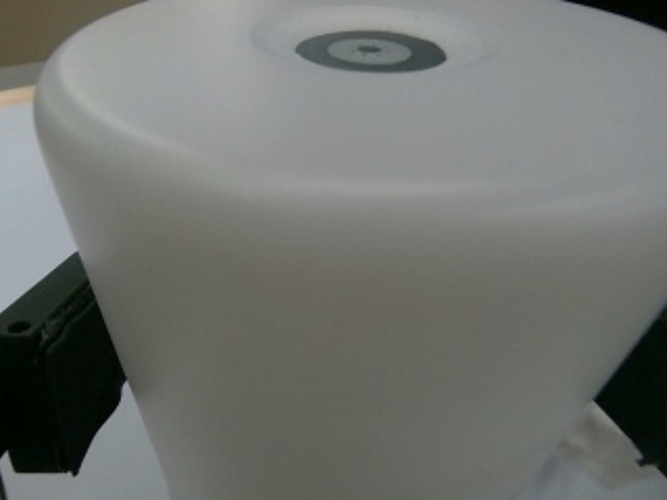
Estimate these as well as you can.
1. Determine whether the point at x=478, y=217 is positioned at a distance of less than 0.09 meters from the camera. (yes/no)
yes
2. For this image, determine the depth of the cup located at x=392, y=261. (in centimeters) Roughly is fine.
Estimated at 4 centimeters.
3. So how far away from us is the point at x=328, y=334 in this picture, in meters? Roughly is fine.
The depth is 0.05 meters.
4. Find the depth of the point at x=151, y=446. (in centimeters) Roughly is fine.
Around 15 centimeters.
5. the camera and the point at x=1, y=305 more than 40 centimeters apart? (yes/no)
no
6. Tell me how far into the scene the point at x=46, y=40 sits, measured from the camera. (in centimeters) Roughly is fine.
Roughly 127 centimeters.
